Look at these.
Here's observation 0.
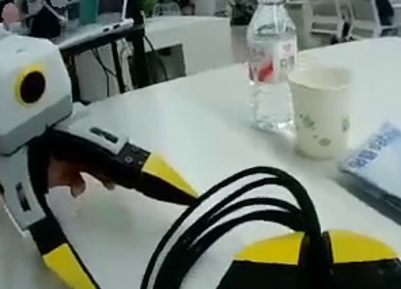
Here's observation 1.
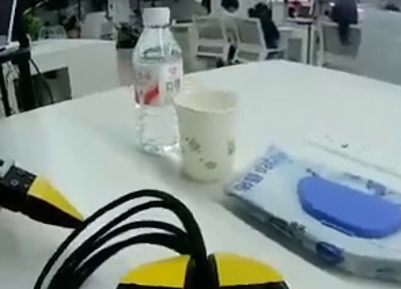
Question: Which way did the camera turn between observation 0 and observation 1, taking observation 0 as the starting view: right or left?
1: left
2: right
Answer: 2

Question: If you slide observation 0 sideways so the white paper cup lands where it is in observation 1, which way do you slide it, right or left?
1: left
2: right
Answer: 1

